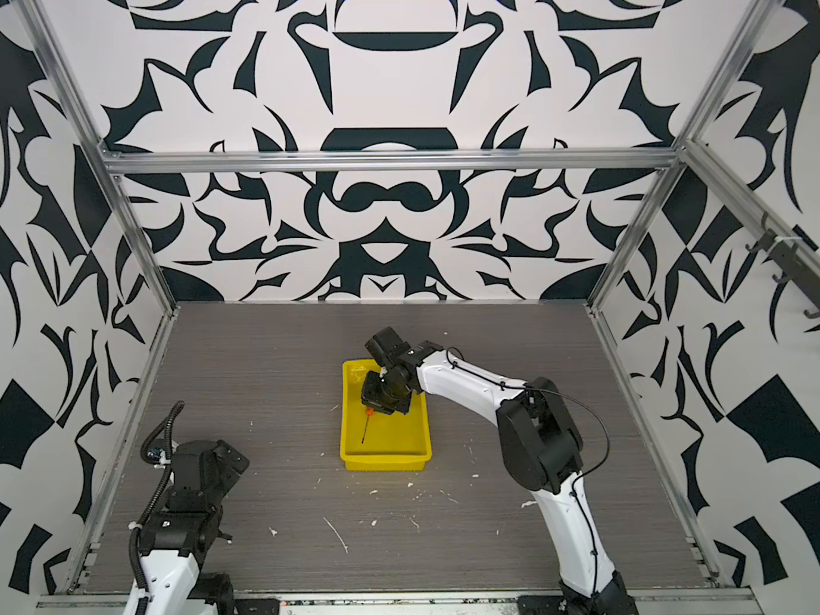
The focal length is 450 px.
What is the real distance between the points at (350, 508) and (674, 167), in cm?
97.7
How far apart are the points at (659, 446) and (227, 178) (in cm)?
114.2
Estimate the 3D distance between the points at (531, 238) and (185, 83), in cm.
84.3
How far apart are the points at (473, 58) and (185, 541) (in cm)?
91.7
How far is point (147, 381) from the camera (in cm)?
113.3
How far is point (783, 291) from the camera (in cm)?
72.6
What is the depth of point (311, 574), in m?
0.81
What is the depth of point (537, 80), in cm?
84.9
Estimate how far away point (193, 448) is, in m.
0.65
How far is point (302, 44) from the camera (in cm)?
80.3
